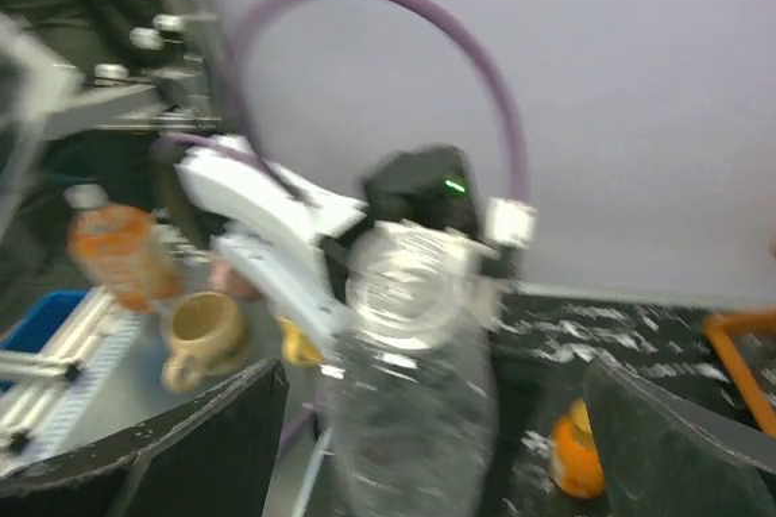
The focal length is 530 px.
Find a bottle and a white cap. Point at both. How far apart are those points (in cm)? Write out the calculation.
Bottle: pixel (115, 246), depth ~ 71.5 cm
White cap: pixel (85, 197), depth ~ 68.8 cm
Offset across the image ~ 6.6 cm
Depth offset = 71.5 - 68.8 = 2.7 cm
Total distance = sqrt(offset across the image**2 + depth offset**2) = sqrt(6.6**2 + 2.7**2) = 7.1 cm
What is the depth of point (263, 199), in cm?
42.8
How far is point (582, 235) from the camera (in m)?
0.77
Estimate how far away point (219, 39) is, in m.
0.63
